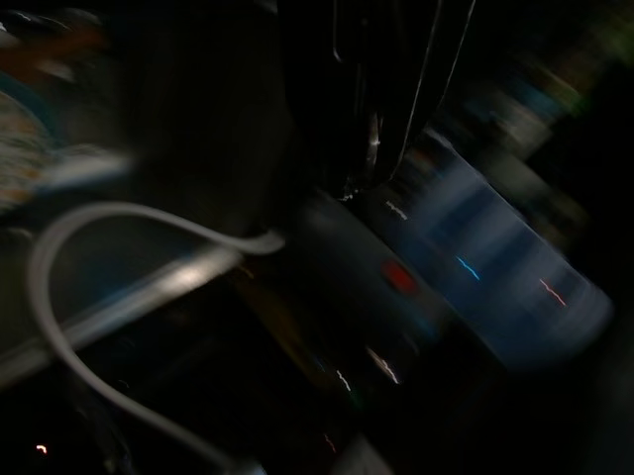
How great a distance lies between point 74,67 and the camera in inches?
16.02

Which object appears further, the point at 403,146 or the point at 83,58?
the point at 83,58

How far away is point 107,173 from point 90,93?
0.096 m

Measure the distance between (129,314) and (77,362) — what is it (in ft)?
0.233

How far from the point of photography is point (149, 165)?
1.671 feet

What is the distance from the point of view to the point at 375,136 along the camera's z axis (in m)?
0.080

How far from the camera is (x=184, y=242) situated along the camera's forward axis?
50.7 cm

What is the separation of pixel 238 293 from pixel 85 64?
33.2 centimetres

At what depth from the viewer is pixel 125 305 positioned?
0.446m

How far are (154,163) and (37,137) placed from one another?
13.7cm

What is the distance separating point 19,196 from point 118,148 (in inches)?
5.20

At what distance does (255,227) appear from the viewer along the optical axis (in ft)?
1.731

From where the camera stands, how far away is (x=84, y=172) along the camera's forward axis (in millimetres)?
476

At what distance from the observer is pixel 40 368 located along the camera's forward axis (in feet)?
1.276

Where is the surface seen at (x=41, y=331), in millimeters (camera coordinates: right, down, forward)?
(-274, 85, 390)

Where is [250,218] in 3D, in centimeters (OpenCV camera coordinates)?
(-8.5, -3.6, 51.4)

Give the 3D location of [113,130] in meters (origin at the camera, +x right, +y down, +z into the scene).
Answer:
(-0.251, -0.144, 0.487)

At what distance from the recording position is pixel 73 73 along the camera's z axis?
1.346 feet

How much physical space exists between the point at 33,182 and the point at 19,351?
173mm
